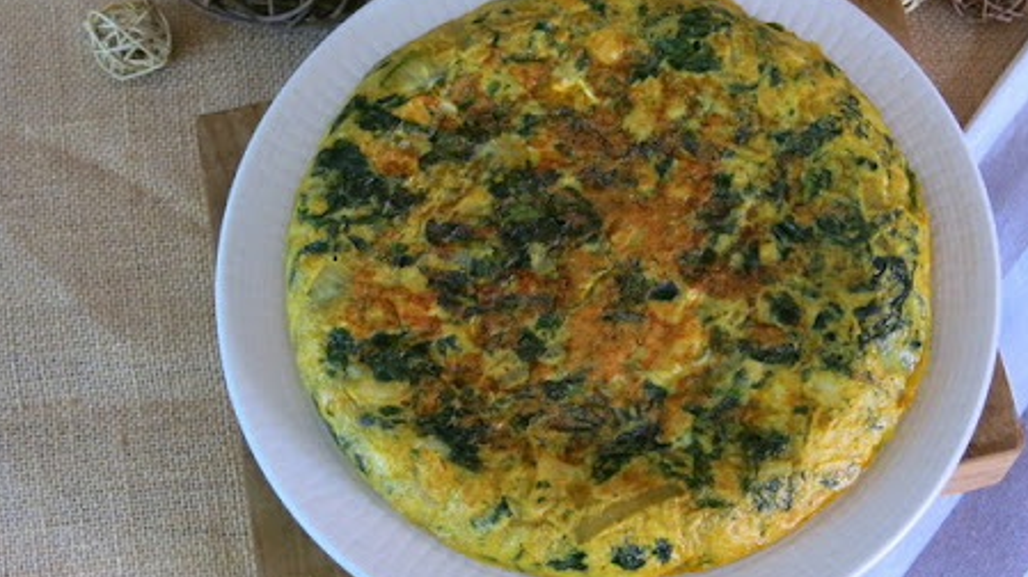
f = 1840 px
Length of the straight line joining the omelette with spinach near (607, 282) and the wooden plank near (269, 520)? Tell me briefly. Straight-line distance, the omelette with spinach near (607, 282) to the wooden plank near (269, 520): 16.6 cm.
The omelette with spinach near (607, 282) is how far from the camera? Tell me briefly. The estimated depth of the omelette with spinach near (607, 282) from the camera is 62.7 cm.
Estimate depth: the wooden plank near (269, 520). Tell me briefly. In this image, the depth of the wooden plank near (269, 520) is roughly 68.7 cm.
